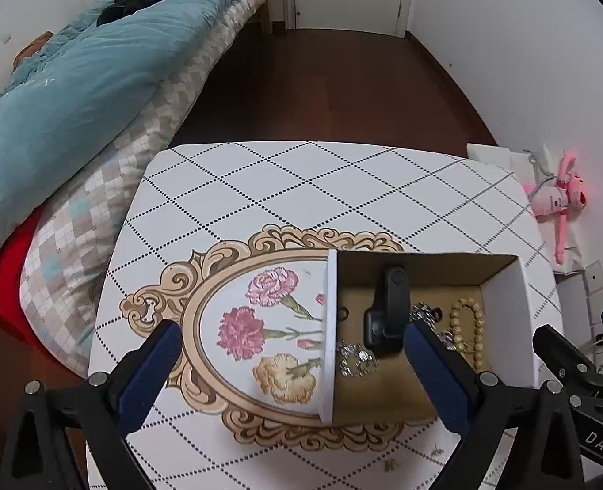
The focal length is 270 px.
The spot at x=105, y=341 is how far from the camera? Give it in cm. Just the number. 21.2
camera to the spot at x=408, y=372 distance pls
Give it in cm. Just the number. 20.7
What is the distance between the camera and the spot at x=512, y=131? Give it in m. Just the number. 0.754
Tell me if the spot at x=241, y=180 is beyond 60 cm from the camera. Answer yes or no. no
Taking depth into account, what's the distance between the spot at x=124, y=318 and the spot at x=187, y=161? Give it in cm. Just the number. 20.7
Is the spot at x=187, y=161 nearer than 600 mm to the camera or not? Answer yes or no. yes
